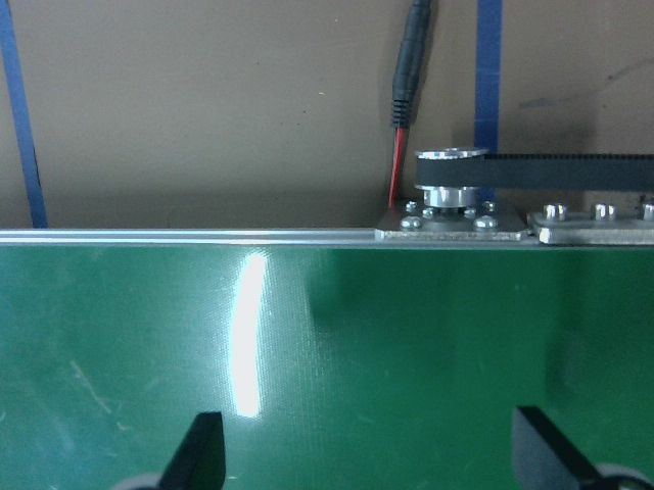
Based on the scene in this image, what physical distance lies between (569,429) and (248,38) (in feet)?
0.679

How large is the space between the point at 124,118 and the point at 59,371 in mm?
126

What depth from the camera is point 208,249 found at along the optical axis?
172 millimetres

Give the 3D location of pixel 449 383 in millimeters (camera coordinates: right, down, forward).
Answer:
(40, 49, 164)

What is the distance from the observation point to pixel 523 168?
0.158 meters

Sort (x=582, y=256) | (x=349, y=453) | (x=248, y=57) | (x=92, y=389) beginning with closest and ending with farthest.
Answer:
(x=582, y=256)
(x=349, y=453)
(x=92, y=389)
(x=248, y=57)

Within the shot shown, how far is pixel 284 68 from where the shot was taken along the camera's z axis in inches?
8.62

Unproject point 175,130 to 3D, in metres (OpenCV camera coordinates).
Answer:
(-0.080, -0.056, 0.238)

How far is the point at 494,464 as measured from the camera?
0.168m

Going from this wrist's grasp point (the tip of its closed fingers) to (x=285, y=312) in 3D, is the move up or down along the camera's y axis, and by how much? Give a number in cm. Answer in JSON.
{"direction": "up", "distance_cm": 3.4}

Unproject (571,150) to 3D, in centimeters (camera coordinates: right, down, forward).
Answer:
(10.2, -3.9, 20.1)

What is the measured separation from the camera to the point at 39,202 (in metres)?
0.265

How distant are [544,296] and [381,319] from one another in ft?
0.173

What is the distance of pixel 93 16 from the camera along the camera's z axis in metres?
0.232

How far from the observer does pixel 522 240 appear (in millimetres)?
149

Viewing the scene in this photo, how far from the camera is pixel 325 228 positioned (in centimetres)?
23.4

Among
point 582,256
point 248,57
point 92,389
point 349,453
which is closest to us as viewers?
point 582,256

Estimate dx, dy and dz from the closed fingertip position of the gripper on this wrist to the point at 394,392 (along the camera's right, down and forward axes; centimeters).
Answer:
(1.1, -0.6, 1.0)

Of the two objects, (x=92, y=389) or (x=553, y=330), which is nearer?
(x=553, y=330)

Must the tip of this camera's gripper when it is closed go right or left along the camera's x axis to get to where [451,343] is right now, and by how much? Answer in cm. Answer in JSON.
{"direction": "right", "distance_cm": 2.9}

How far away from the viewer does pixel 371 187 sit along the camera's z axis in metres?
0.224

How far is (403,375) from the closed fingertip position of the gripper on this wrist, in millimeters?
20

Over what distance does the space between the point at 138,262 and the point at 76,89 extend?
0.405 ft

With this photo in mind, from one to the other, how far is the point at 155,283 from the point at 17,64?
162 millimetres

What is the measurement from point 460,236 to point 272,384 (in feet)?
0.293

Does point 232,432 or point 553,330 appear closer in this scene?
point 553,330
